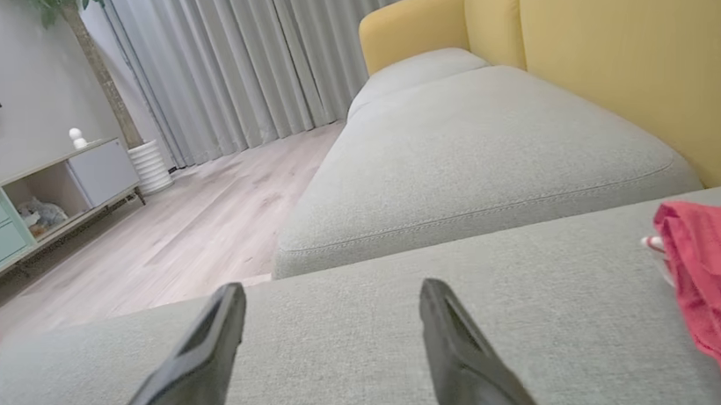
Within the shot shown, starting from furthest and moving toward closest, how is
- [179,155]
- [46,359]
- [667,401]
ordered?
[179,155] → [46,359] → [667,401]

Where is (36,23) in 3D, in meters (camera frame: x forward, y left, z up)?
(2.852, 2.157, 1.202)

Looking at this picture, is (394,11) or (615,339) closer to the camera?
(615,339)

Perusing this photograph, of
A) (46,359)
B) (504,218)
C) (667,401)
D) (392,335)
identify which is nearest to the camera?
(667,401)

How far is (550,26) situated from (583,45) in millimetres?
244

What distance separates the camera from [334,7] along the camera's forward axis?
135.12 inches

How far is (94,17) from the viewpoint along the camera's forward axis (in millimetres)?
3452

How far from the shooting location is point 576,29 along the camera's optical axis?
3.121 ft

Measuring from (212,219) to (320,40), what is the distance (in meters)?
1.977

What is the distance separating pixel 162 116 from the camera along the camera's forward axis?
3.811 m

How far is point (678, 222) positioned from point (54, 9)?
3.805 meters

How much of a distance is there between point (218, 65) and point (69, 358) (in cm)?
359.7

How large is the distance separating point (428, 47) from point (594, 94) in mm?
1903

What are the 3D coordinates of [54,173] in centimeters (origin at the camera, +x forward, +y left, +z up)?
(241.8, 178.2, 17.7)

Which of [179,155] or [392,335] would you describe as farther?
[179,155]

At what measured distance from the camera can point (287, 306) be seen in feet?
1.194

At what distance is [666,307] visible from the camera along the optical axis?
0.242 metres

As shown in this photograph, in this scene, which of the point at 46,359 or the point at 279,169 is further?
the point at 279,169

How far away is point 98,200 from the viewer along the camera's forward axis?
8.284 feet

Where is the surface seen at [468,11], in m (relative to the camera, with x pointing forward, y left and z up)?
(2.383, -0.540, 0.959)

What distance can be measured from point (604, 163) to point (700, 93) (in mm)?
138

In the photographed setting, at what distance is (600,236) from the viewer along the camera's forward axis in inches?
13.51

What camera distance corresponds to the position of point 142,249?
6.459 ft
